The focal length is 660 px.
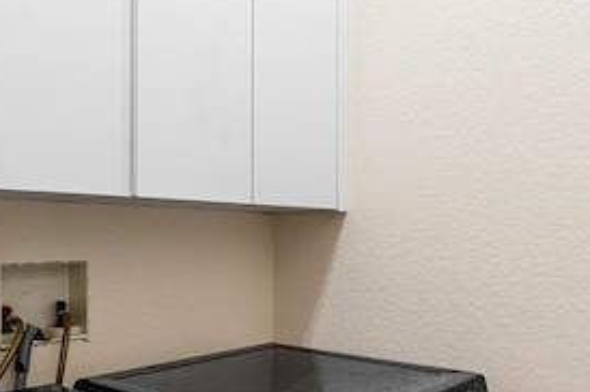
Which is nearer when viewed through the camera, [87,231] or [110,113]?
[110,113]

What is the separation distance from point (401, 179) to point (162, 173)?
2.35 feet

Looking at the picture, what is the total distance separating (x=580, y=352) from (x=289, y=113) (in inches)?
36.7

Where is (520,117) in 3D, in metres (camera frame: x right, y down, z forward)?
(0.55, -0.18, 1.65)

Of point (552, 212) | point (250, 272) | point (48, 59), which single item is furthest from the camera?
point (250, 272)

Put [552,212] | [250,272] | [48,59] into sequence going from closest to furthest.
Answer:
[48,59] → [552,212] → [250,272]

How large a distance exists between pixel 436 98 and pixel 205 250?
2.58 feet

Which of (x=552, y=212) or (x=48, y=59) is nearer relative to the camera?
(x=48, y=59)

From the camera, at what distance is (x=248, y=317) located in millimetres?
2094

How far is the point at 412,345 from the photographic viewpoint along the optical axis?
5.93ft

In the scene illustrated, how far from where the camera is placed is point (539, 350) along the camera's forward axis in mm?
1576

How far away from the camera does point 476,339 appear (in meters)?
1.68

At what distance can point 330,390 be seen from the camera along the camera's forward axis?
4.63 feet

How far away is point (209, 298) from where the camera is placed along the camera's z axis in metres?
1.96

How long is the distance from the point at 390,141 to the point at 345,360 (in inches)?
24.7

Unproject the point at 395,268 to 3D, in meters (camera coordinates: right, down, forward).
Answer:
(0.28, 0.21, 1.86)

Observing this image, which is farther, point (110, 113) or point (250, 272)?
point (250, 272)

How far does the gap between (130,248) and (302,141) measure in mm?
551

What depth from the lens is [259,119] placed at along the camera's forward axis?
169 cm

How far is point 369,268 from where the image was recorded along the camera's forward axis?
6.30ft

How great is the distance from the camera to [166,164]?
1459 mm

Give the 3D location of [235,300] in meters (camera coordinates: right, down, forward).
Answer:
(-0.19, 0.33, 2.05)

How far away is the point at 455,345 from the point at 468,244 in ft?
0.89
